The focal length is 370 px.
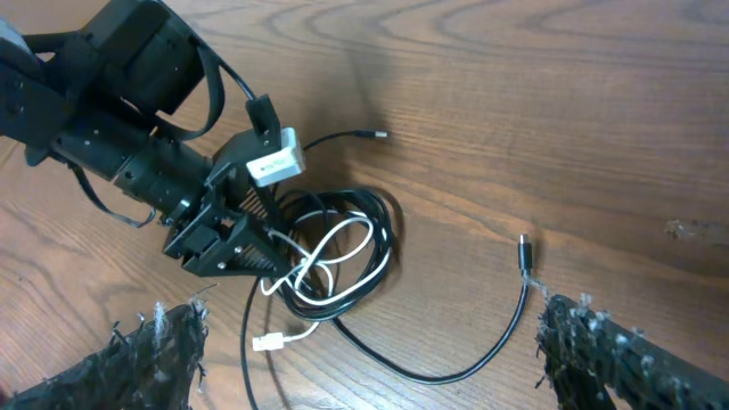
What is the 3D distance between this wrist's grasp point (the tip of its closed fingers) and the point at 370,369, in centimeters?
25.3

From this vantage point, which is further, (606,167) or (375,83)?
(375,83)

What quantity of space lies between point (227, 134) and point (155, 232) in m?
0.163

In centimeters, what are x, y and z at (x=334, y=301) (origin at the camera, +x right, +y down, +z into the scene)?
(-2.5, 9.1, 34.4)

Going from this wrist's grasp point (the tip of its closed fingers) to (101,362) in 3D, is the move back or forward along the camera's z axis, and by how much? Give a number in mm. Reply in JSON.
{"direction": "back", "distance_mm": 26}

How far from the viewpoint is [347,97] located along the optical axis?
1.495ft

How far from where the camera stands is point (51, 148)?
0.241 metres

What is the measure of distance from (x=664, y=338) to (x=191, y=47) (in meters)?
0.389

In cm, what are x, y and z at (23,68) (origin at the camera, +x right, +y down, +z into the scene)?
(-19.2, -7.6, 20.8)

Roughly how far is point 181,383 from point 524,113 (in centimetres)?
36.4

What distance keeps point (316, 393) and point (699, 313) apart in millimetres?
302

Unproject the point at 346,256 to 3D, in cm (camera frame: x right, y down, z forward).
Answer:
(-1.4, 5.3, 37.1)

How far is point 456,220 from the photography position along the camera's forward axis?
0.345 metres

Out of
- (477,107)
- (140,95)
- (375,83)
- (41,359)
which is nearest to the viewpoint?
(140,95)

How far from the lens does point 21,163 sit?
0.718 m

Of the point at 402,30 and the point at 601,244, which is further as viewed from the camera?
the point at 402,30

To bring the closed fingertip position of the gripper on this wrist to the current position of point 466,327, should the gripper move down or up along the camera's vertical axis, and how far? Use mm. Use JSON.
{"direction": "down", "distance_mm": 68}

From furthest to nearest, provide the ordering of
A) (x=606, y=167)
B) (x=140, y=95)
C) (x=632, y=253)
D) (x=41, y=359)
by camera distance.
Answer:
(x=41, y=359)
(x=606, y=167)
(x=632, y=253)
(x=140, y=95)

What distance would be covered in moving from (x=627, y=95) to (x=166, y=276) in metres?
0.531

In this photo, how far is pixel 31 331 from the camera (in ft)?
1.687

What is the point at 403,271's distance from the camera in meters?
0.345

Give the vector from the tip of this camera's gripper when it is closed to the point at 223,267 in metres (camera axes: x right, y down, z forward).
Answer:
(-0.114, 0.018, 0.212)

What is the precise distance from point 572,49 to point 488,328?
0.286 metres

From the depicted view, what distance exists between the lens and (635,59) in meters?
0.339

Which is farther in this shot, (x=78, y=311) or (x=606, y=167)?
(x=78, y=311)

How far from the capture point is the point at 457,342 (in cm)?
30.4

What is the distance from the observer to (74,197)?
0.601 meters
